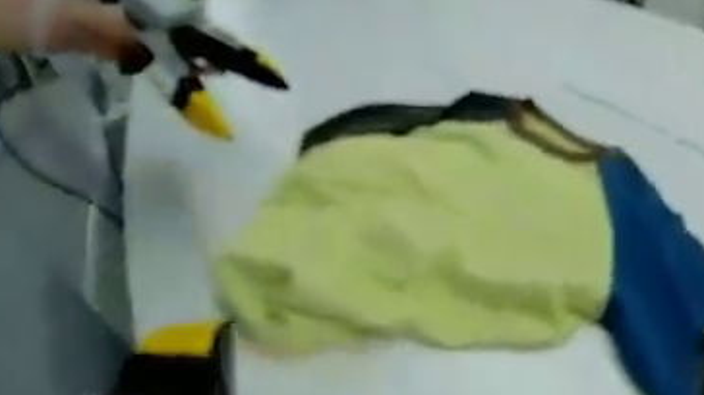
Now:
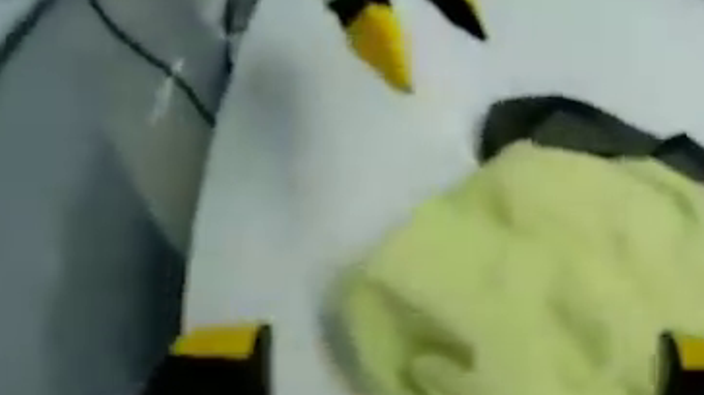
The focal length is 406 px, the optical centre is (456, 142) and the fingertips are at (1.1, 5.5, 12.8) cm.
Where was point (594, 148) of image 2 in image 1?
[384, 129]
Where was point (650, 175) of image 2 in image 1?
[437, 131]
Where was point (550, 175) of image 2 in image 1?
[343, 160]
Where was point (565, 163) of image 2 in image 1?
[354, 149]
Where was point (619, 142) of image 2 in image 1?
[409, 119]
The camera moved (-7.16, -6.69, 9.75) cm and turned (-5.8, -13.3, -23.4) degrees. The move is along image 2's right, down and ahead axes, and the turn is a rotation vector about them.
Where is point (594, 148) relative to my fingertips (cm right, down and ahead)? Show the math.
In image 1: (384, 129)
Lens distortion: small
Corrected for the turn = (384, 129) rotated by (5.8, 13.3, 23.4) degrees = (496, 80)
Parallax in x = 496 − 594 = -98 px
Pixels from centre = 496 − 456 = 40 px
Depth = (focal length × move right − pixels from centre × move ahead) ÷ parallax = (406 × (-7.16) − 40 × 9.75) ÷ (-98) = (-2906.96 − 390) ÷ (-98) = -3296.96 ÷ (-98) = 33.6 cm
Right of the camera ≈ 11.9 cm
Down from the camera ≈ 0.5 cm
Offset = (right, down, depth) − fingertips = (11.9, 0.5, 33.6) − (1.1, 5.5, 12.8) = (10.8, -5.0, 20.8) cm
Between the fingers? no
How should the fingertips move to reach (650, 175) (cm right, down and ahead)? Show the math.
In image 1: (437, 131)
Lens distortion: too large to triangulate
Depth ≈ 32.5 cm
Right of the camera ≈ 16.9 cm
Down from the camera ≈ 2.8 cm
Offset = (right, down, depth) − fingertips = (16.9, 2.8, 32.5) − (1.1, 5.5, 12.8) = (15.8, -2.7, 19.7) cm
Between the fingers? no
